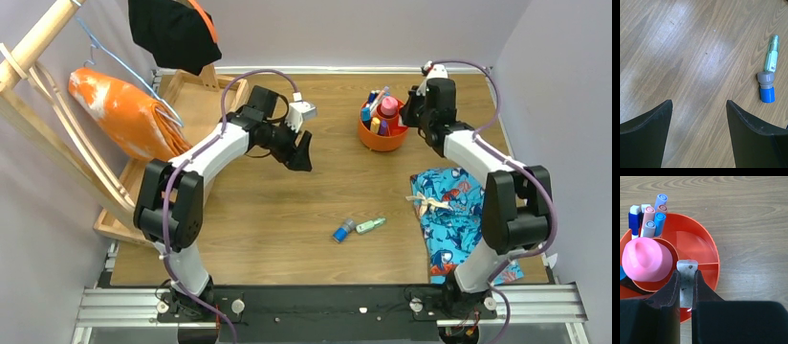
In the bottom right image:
> Say whether the pot seen at (695, 244) is less than 57 mm from the pincer tips.
No
> Sideways move to line up with the fat pink-capped marker seen at (646, 259), please. In mm, please. Number only. Use signs: + is left.
36
> In which direction and by how much should the end effector translate sideways to align with the small white eraser seen at (687, 267)? In mm, please. Number only. Use signs: + is left.
1
> How far is the small white eraser seen at (687, 267) from where the picture was taken? In mm, please. Number only.
139
